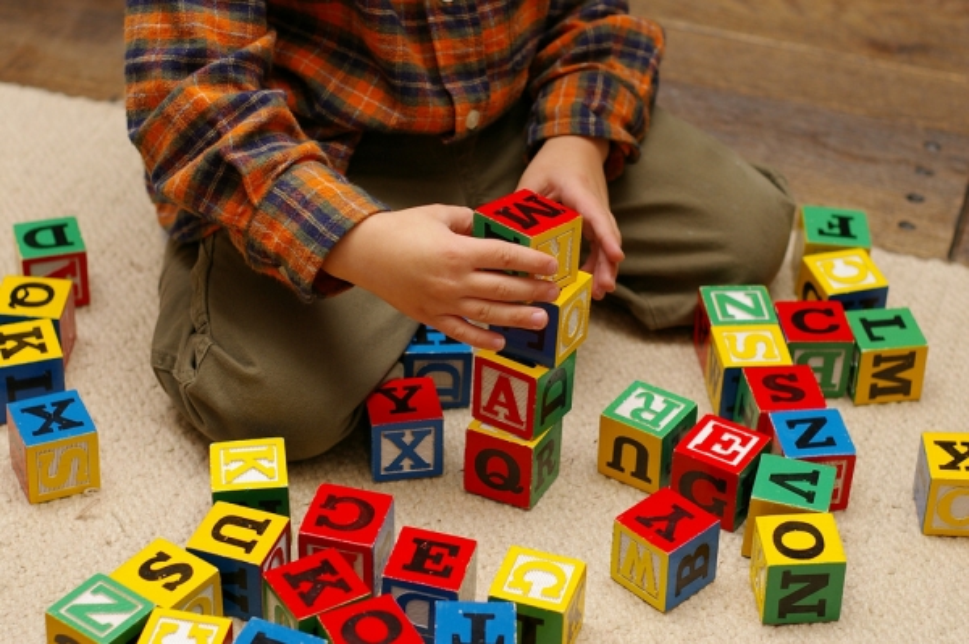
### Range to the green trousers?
approximately 113.2 centimetres

